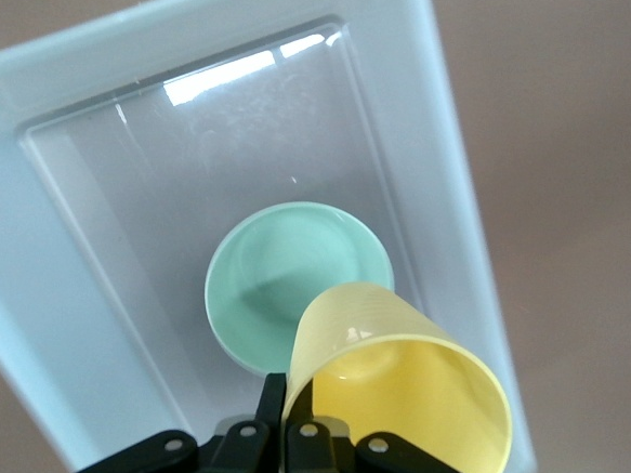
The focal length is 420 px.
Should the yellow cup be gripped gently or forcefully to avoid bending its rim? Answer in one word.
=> Gently
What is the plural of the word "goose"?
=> The plural of "goose" is "geese".
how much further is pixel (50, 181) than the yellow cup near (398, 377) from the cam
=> 62 millimetres
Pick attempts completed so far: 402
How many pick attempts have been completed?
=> 402 pick attempts
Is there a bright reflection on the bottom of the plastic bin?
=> Yes, bright white light is reflecting off the bin's bottom.
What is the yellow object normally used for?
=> Holding drinks
